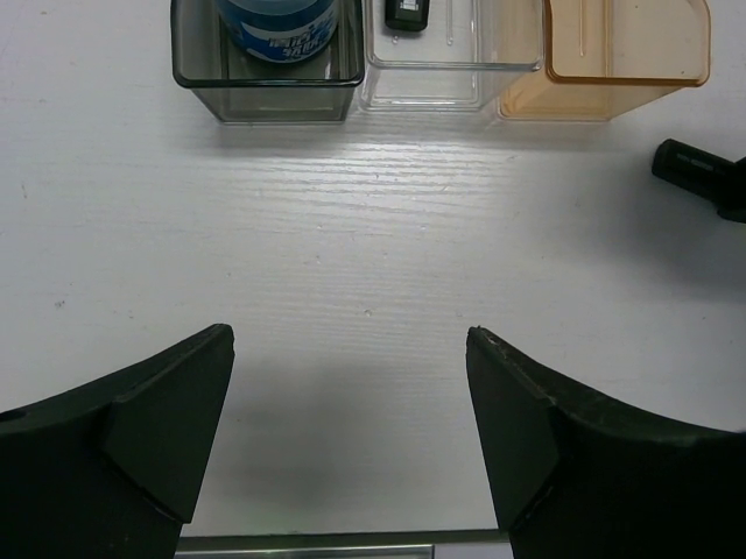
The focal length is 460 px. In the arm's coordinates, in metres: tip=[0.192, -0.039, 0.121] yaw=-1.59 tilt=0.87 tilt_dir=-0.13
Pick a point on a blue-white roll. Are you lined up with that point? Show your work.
Blue-white roll: at (275, 29)
Where the gripper would land, going straight down: (330, 307)
Error right in the image ≈ -0.029 m
Error up in the image ≈ 0.132 m
Image right, in the arm's axes = (cos(yaw), sin(yaw)) = (cos(-1.59), sin(-1.59)) = (-0.019, -1.000)
Image up, in the arm's axes = (-sin(yaw), cos(yaw)) = (1.000, -0.019)
Move = error right × image right + error up × image up = -0.029 × (-0.019, -1.000) + 0.132 × (1.000, -0.019) = (0.133, 0.026) m
Goal = tip + move = (0.192, -0.039) + (0.133, 0.026) = (0.325, -0.013) m
Distance to move = √(0.133² + 0.026²) = 0.136 m
Lined up (within 0.02 m)? 0.136 ≥ 0.02, so no
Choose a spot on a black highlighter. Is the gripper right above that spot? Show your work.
Black highlighter: at (413, 22)
Where the gripper would land, going straight down: (330, 307)
Error right in the image ≈ 0.043 m
Error up in the image ≈ 0.157 m
Image right, in the arm's axes = (cos(yaw), sin(yaw)) = (cos(-1.59), sin(-1.59)) = (-0.019, -1.000)
Image up, in the arm's axes = (-sin(yaw), cos(yaw)) = (1.000, -0.019)
Move = error right × image right + error up × image up = 0.043 × (-0.019, -1.000) + 0.157 × (1.000, -0.019) = (0.156, -0.046) m
Goal = tip + move = (0.192, -0.039) + (0.156, -0.046) = (0.348, -0.085) m
Distance to move = √(0.156² + (-0.046)²) = 0.163 m
Lined up (within 0.02 m)? 0.163 ≥ 0.02, so no
